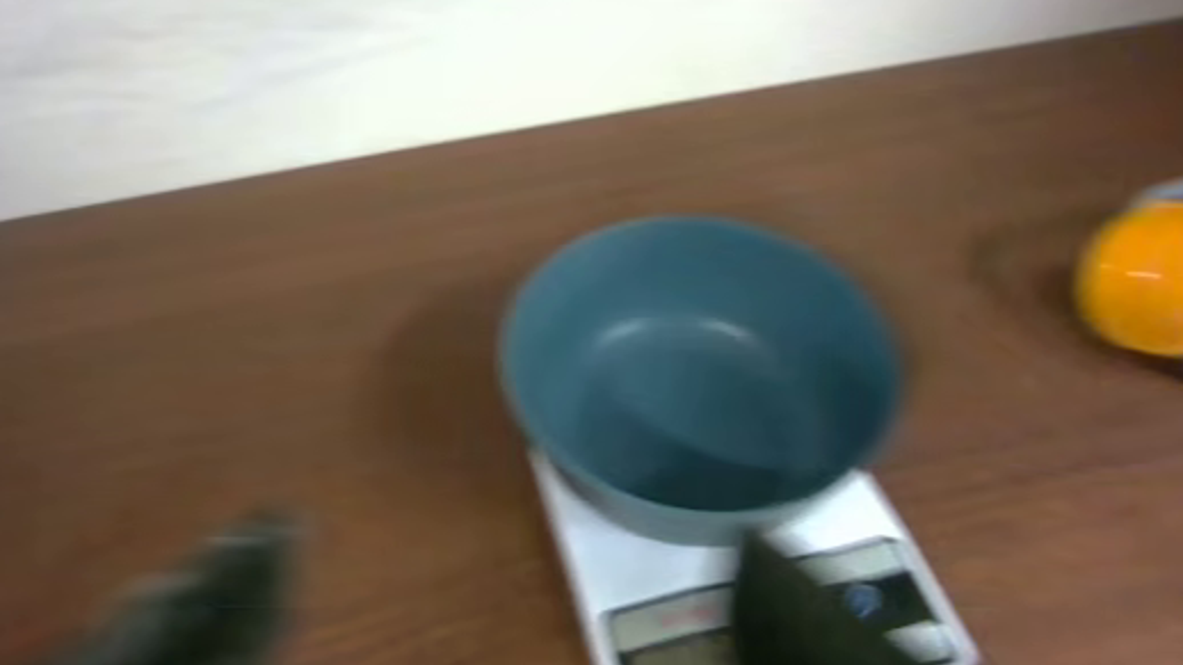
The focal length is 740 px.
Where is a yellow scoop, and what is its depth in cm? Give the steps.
Position in the image: (1163, 263)
Edges: (1161, 202), (1161, 355)
Size in the image = 355 - 202 = 153 px
Actual size: about 6.7 cm
Distance from the camera = focal length * actual size / size in the image = 740 * 6.7 / 153 = 32.4 cm
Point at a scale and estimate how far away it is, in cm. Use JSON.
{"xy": [649, 586], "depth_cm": 33.1}
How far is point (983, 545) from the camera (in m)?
0.358
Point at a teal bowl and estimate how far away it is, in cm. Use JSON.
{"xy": [702, 359], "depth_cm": 39.9}
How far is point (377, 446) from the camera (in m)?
0.418
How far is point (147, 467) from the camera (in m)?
0.418
